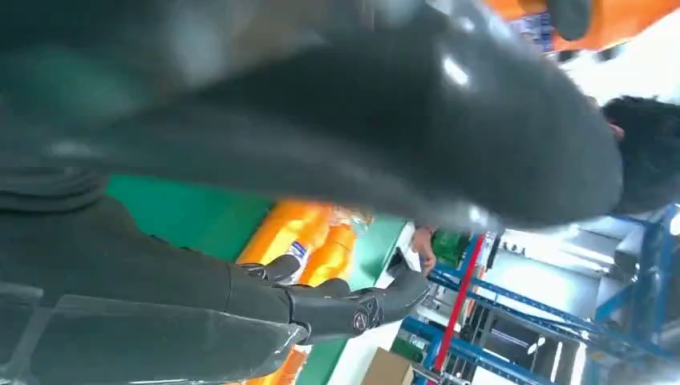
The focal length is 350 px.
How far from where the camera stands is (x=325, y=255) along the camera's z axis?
498 mm

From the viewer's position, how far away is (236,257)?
1.316 feet

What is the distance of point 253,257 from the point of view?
1.240 ft

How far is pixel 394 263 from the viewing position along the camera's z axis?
3.331 feet

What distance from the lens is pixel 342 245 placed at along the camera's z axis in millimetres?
521

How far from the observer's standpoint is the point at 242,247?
0.407m

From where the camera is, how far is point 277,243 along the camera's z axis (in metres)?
0.388

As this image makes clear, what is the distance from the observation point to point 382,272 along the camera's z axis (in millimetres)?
942
